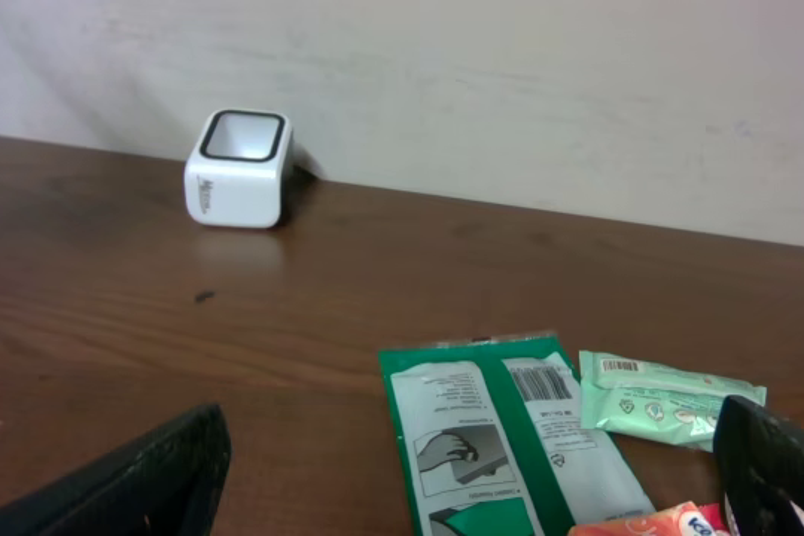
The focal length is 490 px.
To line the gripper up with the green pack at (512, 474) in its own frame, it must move fourteen centimetres down.
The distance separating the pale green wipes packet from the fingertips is twenty-six centimetres.
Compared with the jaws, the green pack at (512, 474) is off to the right.
